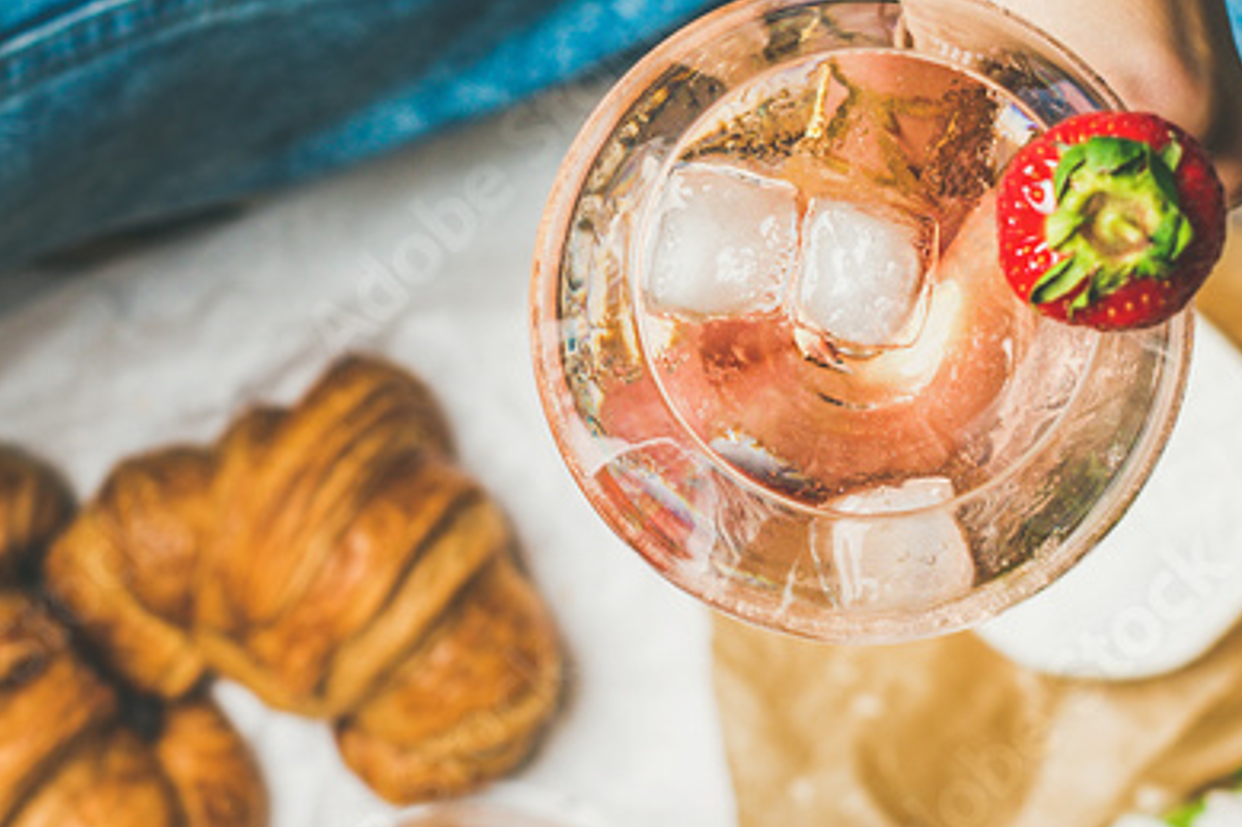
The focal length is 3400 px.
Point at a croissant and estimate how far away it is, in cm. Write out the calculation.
Position in the image: (324, 582)
Opposite edges: (100, 486), (560, 678)
Apparent size = √((560 - 100)² + (678 - 486)²) = 498 px
Real size ≈ 12.6 cm
Distance = focal length · real size / apparent size = 3400 · 12.6 / 498 = 86.0 cm
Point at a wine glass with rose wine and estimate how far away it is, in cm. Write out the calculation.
Position in the image: (841, 314)
Opposite edges: (745, 1), (943, 627)
Apparent size = √((943 - 745)² + (627 - 1)²) = 657 px
Real size ≈ 10.5 cm
Distance = focal length · real size / apparent size = 3400 · 10.5 / 657 = 54.3 cm
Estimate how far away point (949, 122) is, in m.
0.539
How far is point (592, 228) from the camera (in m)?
0.554
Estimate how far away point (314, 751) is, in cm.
89.5
